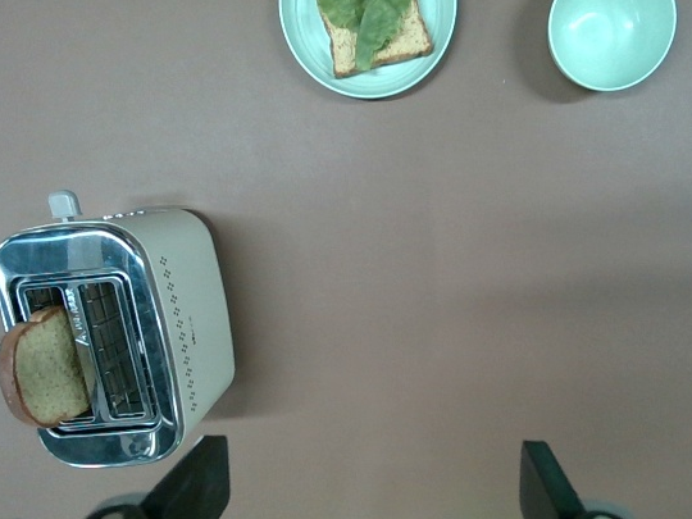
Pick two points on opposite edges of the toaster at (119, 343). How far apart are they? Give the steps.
Real span ≈ 24.8 cm
Edge pixels: (95, 219), (143, 462)
Apparent span = sqrt((143 - 95)^2 + (462 - 219)^2) = 248 px
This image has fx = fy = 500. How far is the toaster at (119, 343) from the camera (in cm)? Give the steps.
Depth = focal length * real span / apparent span = 500 * 24.8 / 248 = 50.0 cm
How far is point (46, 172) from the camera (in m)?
0.615
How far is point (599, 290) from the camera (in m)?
0.640
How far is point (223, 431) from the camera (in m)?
0.689
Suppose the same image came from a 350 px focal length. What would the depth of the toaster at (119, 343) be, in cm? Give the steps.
Depth = focal length * real span / apparent span = 350 * 24.8 / 248 = 35.0 cm
